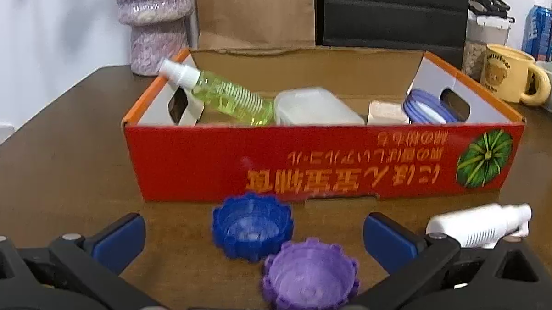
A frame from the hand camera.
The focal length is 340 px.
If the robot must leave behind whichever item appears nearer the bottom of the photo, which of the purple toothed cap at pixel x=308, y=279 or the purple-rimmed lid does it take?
the purple-rimmed lid

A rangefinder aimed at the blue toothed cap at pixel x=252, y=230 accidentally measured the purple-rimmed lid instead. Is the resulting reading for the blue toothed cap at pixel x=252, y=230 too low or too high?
too high

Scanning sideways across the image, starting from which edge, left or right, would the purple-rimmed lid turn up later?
left

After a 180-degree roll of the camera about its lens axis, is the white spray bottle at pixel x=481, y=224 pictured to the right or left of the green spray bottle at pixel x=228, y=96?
left

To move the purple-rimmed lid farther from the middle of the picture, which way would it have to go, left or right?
right

